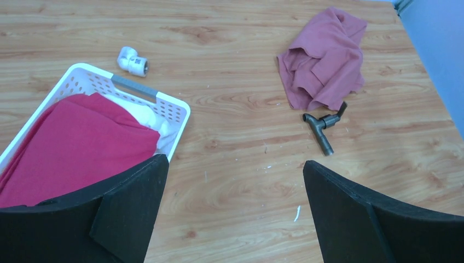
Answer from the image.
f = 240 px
**Which edge of the photo, left or right, is the basket near (86, 79) farther from?**
right

**Which way, left or right, should you tell someone standing behind the camera and facing the same way to turn so the basket near (86, 79) is straight ahead?**
left

**Would the white fitting near (132, 63) be on the right or left hand side of a person looking over the camera's shoulder?**
left

